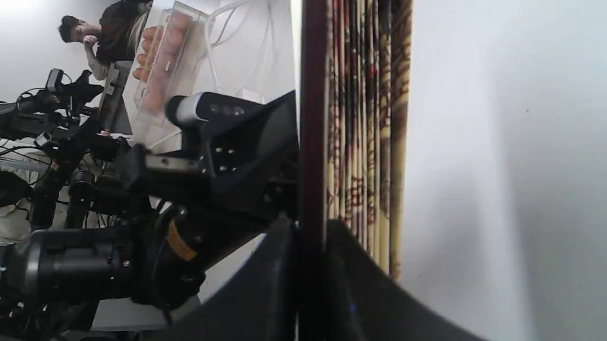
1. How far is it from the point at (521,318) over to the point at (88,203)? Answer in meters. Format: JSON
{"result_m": 1.217}
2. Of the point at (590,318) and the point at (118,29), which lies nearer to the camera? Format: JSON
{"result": "point at (590,318)"}
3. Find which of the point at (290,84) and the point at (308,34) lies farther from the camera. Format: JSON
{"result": "point at (290,84)"}
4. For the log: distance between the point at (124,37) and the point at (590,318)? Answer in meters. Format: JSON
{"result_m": 3.423}
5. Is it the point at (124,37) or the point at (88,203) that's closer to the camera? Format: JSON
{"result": "point at (88,203)"}
